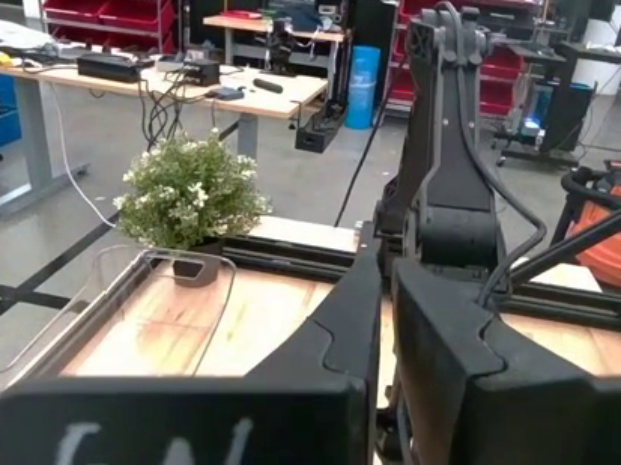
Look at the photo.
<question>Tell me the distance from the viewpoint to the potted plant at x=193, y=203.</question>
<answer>about 0.615m</answer>
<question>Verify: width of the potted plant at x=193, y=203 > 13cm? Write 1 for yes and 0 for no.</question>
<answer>1</answer>
